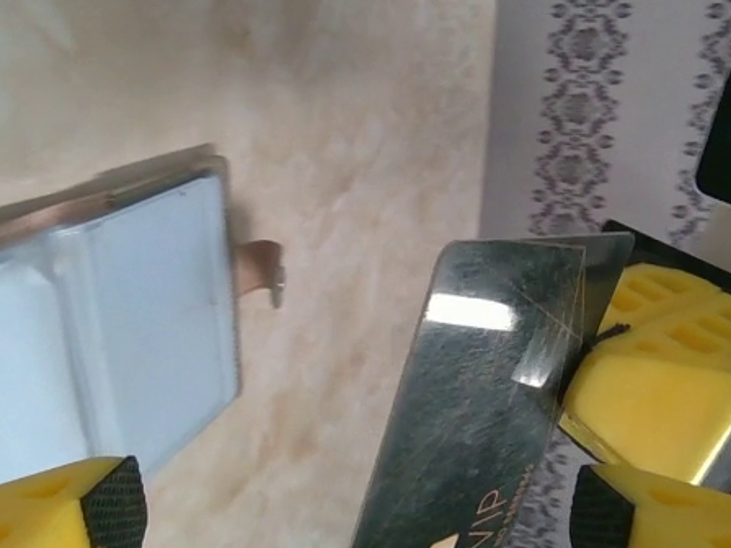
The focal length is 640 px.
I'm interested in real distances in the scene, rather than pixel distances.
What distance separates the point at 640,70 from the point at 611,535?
59.3 cm

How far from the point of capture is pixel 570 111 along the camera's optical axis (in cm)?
62.0

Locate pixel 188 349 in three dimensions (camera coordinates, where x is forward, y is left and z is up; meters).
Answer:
(0.230, 0.063, -0.027)

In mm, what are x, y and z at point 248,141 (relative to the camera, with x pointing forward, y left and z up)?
(257, 47, 54)

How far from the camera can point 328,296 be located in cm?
34.7

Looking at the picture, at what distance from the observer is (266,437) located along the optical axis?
1.019 feet

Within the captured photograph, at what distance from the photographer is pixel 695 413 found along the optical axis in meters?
0.133

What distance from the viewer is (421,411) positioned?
108 millimetres

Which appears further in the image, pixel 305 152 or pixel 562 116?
pixel 562 116

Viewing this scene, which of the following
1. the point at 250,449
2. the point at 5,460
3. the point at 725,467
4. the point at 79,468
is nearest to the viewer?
the point at 79,468

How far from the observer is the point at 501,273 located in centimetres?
10.4

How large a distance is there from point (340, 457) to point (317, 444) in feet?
0.130

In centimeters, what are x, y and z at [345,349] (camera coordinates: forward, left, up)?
(37.8, 1.2, -4.4)

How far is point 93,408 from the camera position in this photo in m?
0.193

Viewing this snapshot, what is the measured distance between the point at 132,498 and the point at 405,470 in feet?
0.152

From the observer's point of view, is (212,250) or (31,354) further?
(212,250)

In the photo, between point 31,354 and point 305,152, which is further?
point 305,152

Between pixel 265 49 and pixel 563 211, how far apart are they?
0.461 metres

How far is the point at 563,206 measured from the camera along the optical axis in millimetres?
648

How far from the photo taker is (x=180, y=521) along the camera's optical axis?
0.840ft

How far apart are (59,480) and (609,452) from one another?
0.108 metres

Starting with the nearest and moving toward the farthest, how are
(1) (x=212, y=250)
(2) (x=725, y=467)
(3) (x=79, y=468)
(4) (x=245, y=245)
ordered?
(3) (x=79, y=468) < (2) (x=725, y=467) < (1) (x=212, y=250) < (4) (x=245, y=245)
